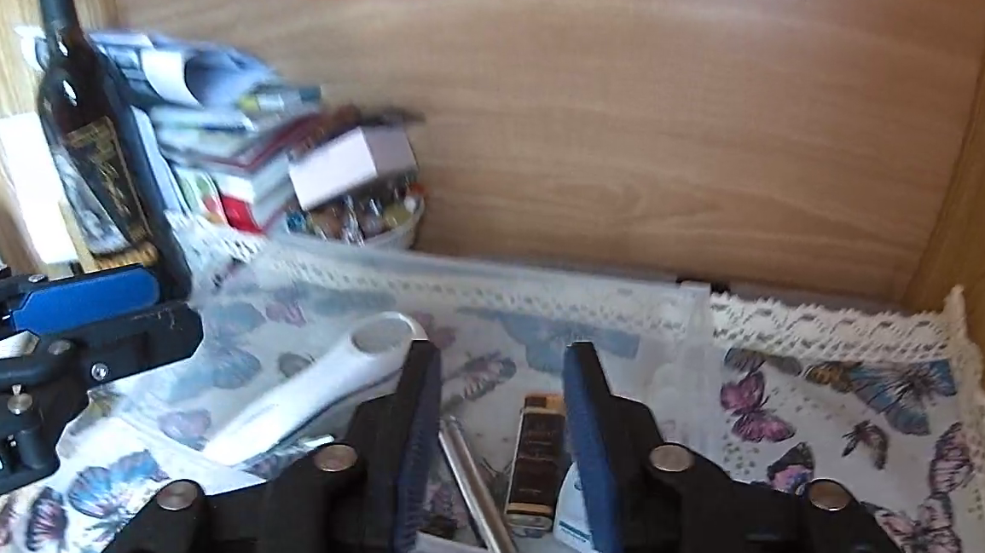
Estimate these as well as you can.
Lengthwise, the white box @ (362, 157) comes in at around 9.4 cm.
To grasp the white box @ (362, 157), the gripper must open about 3.8 cm.
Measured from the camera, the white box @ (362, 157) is 35.0 cm away.
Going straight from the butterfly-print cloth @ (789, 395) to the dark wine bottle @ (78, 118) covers 48.3 cm.
